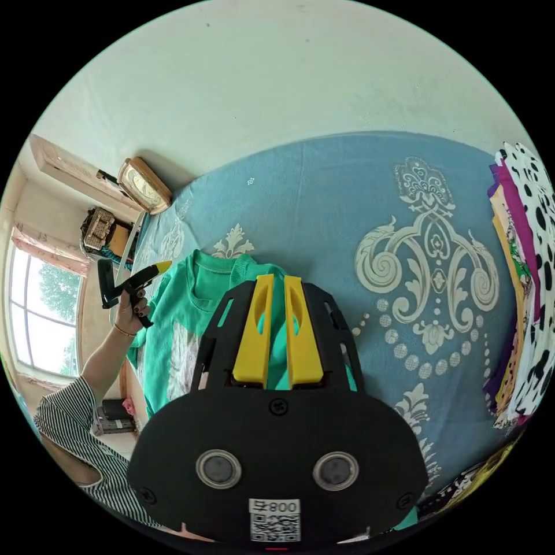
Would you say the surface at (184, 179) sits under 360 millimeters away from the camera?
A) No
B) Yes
A
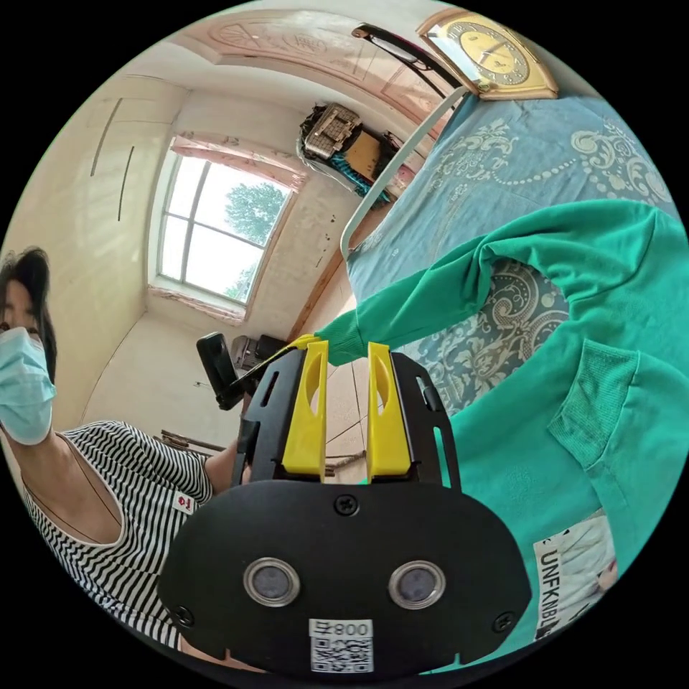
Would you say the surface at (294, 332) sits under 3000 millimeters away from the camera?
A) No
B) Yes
A
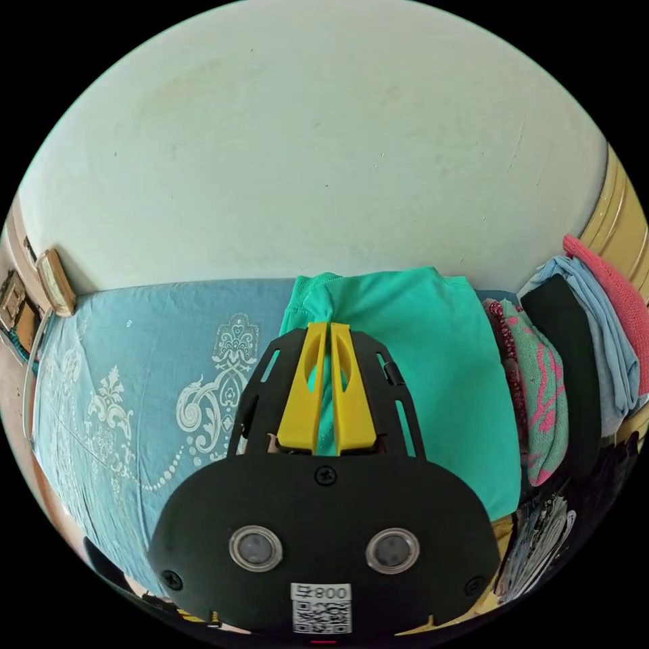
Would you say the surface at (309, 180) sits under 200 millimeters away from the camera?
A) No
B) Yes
A
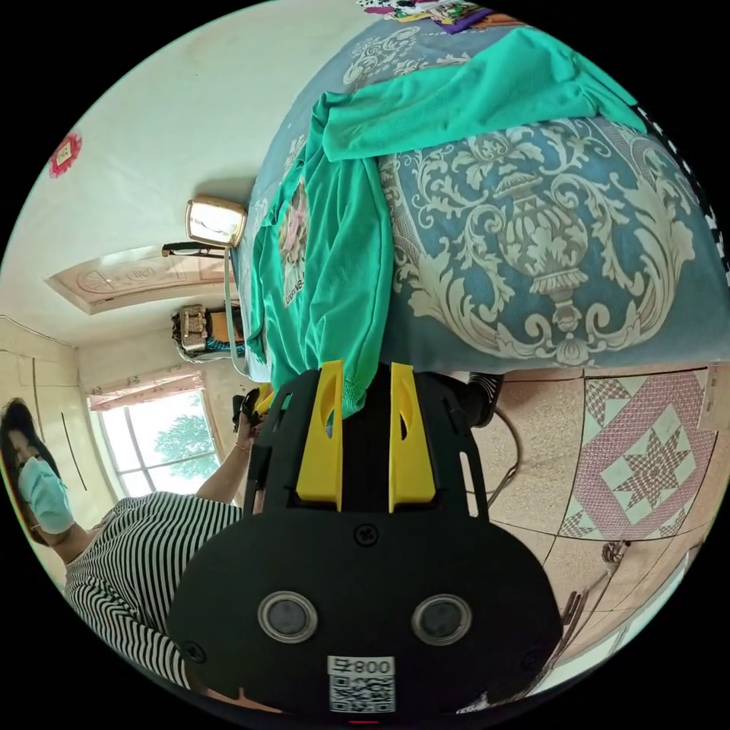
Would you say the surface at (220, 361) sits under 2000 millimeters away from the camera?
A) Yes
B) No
B
